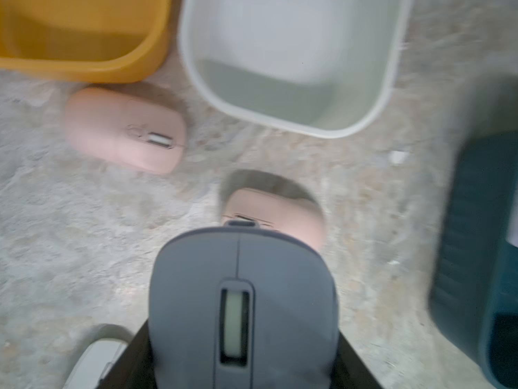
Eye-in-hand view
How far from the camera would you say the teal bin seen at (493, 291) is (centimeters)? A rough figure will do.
The depth is 21 cm.
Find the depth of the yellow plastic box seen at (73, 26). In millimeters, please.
208 mm.
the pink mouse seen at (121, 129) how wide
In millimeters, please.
My estimate is 53 mm.
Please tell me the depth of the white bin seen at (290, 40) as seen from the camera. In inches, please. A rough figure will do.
Estimated at 9 in.
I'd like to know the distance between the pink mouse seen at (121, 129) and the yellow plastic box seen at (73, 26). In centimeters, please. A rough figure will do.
Somewhere around 11 cm.
